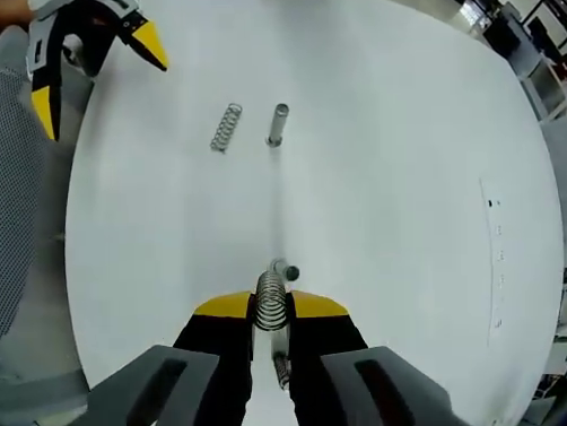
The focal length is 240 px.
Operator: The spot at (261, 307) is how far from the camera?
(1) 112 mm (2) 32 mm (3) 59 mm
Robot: (1)
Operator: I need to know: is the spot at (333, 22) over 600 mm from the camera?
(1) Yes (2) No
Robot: (2)
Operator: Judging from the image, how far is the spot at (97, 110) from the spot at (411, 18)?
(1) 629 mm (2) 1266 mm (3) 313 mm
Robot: (1)
